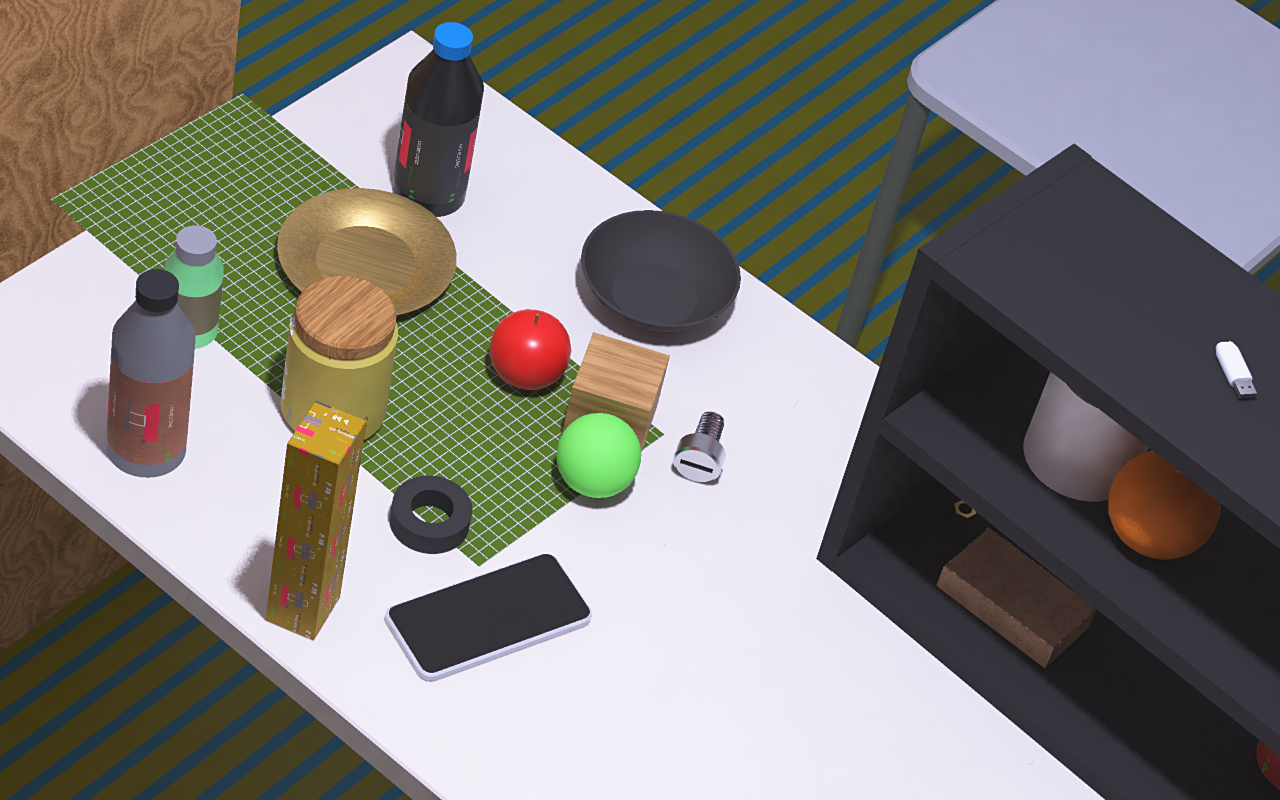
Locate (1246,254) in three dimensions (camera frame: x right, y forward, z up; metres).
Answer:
(0.641, 3.206, 0.154)

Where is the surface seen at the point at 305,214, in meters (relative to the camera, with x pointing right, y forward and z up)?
(-0.268, 2.431, 0.149)

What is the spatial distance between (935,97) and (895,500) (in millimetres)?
1090

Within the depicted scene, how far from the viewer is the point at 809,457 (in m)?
2.365

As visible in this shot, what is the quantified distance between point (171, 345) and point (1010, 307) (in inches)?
23.36

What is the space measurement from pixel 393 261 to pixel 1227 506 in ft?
2.504

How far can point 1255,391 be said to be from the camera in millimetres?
2003

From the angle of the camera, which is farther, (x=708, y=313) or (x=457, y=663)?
(x=708, y=313)

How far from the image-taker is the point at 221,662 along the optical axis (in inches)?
126.01

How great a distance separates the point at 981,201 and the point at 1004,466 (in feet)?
5.794

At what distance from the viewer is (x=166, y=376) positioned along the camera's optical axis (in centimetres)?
216.3

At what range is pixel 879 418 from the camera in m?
2.165

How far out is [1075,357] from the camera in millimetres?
2007

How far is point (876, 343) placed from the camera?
3.679 metres

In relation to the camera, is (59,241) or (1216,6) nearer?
(59,241)

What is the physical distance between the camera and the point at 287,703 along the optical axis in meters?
3.180

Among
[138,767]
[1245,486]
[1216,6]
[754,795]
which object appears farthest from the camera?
[1216,6]

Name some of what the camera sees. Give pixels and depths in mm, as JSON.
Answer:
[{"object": "bottle", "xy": [440, 124], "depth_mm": 2397}]
